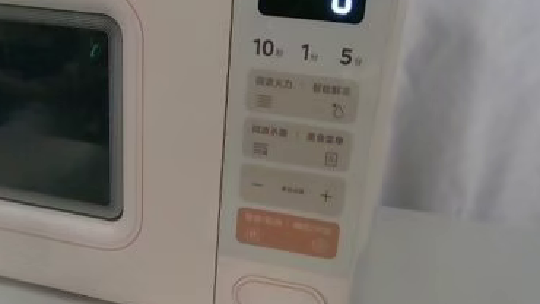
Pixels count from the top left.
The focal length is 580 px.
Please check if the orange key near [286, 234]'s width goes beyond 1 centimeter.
Yep.
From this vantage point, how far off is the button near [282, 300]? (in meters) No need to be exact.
I'd say 0.34 meters.
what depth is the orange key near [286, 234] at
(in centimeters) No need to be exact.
Estimated at 33 centimeters.
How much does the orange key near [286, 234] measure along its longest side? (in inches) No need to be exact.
I'd say 2 inches.
